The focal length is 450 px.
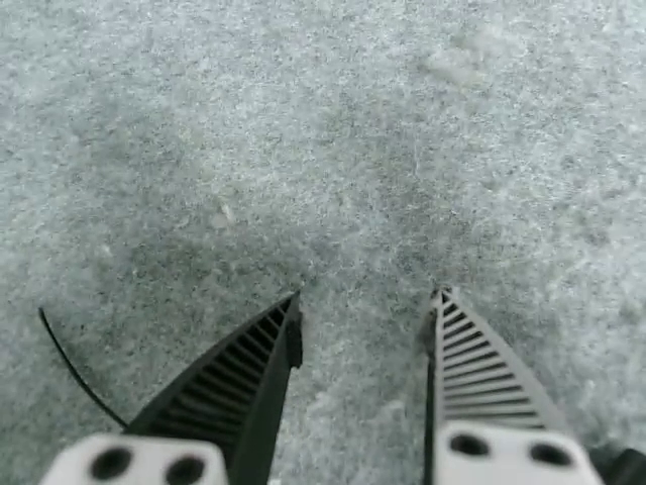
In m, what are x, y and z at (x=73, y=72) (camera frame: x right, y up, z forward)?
(-0.131, 0.089, 0.238)

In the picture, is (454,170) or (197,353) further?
(454,170)

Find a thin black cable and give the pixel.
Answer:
(74, 372)

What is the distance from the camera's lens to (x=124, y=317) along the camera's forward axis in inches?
7.32

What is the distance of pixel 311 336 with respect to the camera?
180 mm

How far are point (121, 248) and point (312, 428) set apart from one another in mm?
111

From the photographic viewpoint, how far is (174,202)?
0.206m

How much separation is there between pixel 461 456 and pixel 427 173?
0.503ft

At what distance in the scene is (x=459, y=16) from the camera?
24.8 centimetres

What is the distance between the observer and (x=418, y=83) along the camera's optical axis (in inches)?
9.08

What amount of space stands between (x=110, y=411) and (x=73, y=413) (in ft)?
0.049

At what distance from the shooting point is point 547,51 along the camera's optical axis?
0.779 ft

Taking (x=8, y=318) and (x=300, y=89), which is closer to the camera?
(x=8, y=318)

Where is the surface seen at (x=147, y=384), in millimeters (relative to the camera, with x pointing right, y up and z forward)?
(-67, -54, 175)

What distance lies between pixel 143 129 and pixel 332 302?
12.6cm

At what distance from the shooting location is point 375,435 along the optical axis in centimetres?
16.6

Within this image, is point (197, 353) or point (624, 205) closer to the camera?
point (197, 353)

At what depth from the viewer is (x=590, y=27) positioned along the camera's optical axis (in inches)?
9.60
